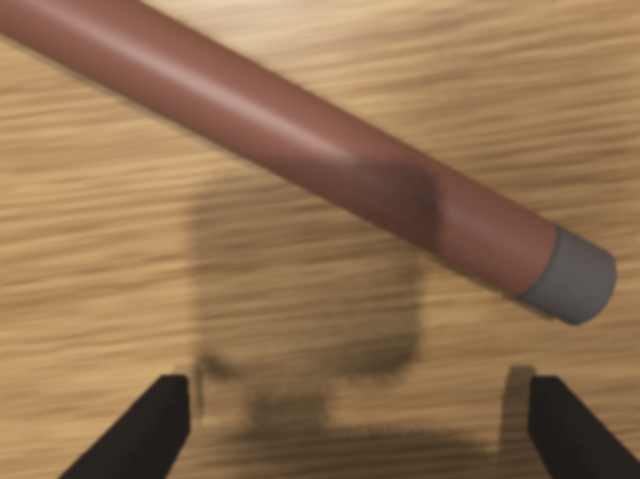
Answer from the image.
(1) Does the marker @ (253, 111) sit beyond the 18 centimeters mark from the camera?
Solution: no
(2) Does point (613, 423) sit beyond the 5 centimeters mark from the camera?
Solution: yes
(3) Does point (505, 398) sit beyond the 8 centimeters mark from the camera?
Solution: yes
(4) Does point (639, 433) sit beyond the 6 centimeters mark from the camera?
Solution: yes
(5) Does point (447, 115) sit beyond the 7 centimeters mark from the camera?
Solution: yes
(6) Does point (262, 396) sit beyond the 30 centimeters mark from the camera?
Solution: no
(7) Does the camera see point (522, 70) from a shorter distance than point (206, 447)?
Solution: yes
